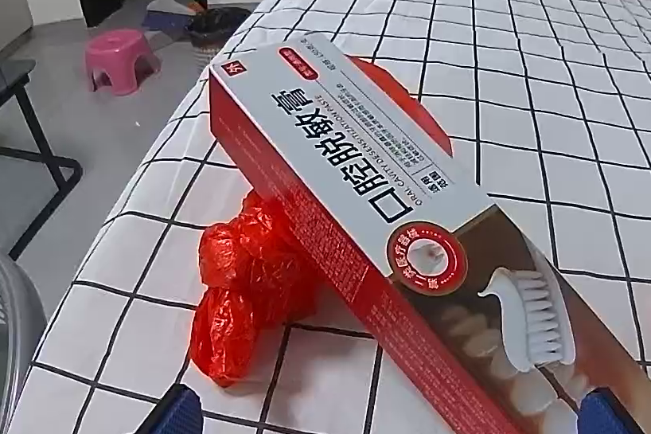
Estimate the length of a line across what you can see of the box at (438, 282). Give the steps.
Physical size ≈ 5.9 cm
Edges: (376, 337), (510, 220)
Size in the image = √((510 − 376)² + (337 − 220)²) = 178 px
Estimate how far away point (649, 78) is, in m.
0.37
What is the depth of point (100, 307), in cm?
19.7
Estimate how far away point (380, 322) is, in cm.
15.3
